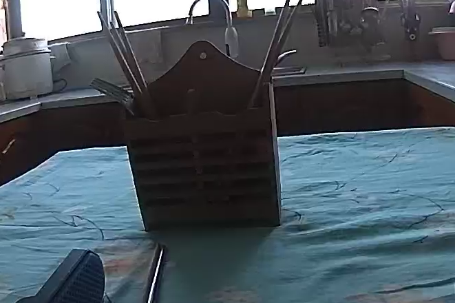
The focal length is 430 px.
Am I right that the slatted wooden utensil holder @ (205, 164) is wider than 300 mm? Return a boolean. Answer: False
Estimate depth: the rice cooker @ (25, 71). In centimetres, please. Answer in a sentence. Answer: The rice cooker @ (25, 71) is at a depth of 178.9 cm.
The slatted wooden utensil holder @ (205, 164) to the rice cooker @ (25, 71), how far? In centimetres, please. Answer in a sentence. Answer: The 3D distance between the slatted wooden utensil holder @ (205, 164) and the rice cooker @ (25, 71) comes to 183.1 cm.
